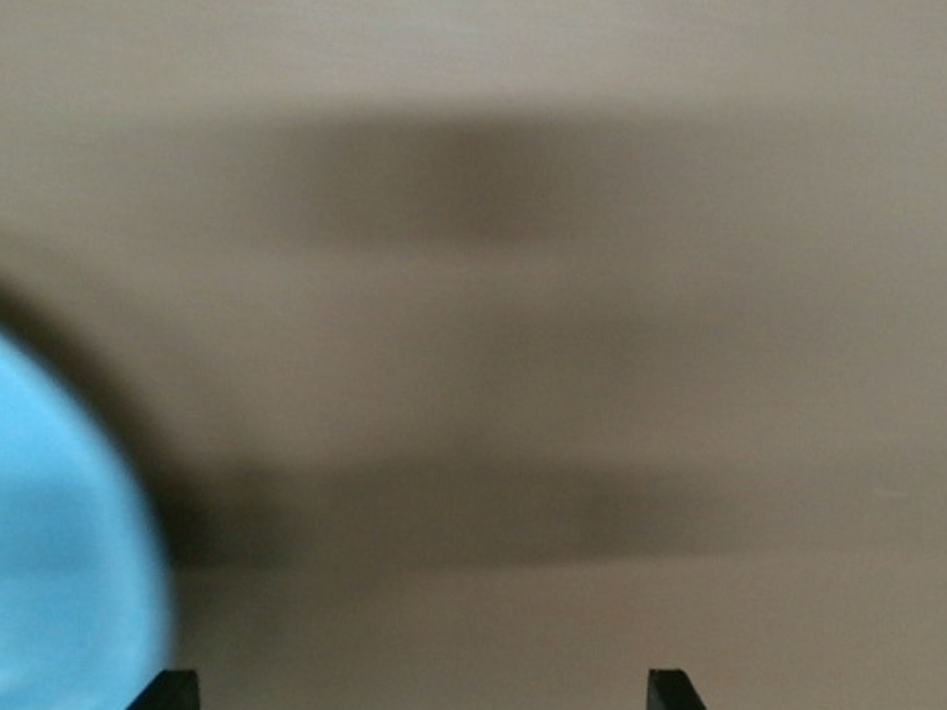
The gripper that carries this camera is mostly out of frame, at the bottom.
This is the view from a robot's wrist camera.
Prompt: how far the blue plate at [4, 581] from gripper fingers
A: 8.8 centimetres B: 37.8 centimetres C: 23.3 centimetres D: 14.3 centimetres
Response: D

